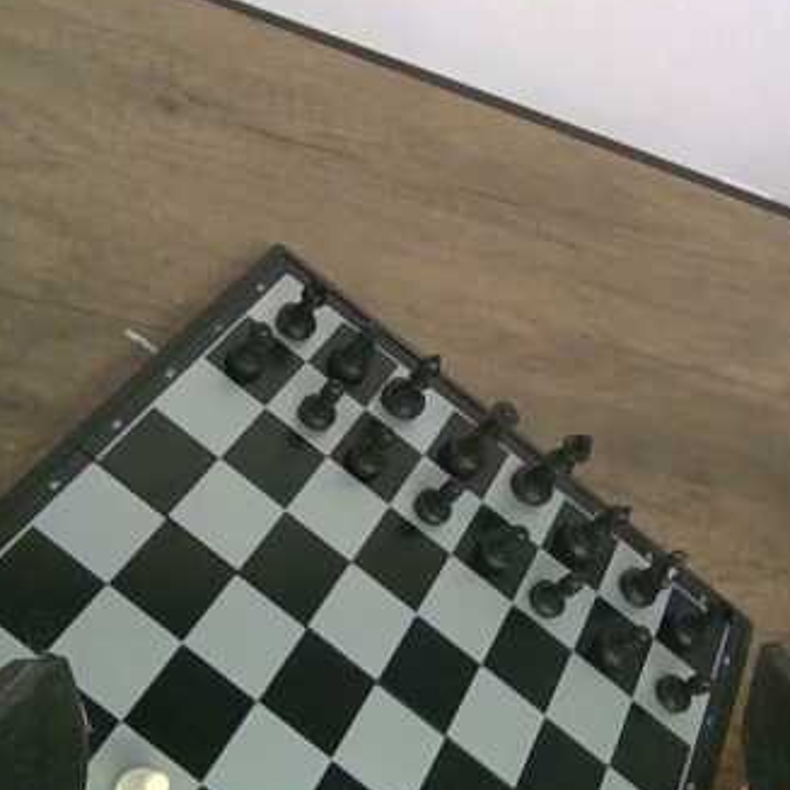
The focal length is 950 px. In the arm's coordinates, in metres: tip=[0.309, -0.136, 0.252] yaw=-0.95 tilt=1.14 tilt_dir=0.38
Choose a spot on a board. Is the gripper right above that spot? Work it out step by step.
Board: pixel (404, 754)
Going straight down, the gripper lands: below the picture
Offset right in the picture ≈ 0.106 m
Offset up in the picture ≈ 0.061 m
Picture right, in the arm's axes = (cos(yaw), sin(yaw)) = (cos(-0.95), sin(-0.95)) = (0.582, -0.813)
Picture up, in the arm's axes = (-sin(yaw), cos(yaw)) = (0.813, 0.582)
Move = offset right × picture right + offset up × picture up = 0.106 × (0.582, -0.813) + 0.061 × (0.813, 0.582) = (0.111, -0.051) m
Target = tip + move = (0.309, -0.136) + (0.111, -0.051) = (0.420, -0.187) m
Length of the move = √(0.111² + (-0.051)²) = 0.122 m
Lined up (within 0.02 m)? 0.122 ≥ 0.02, so no
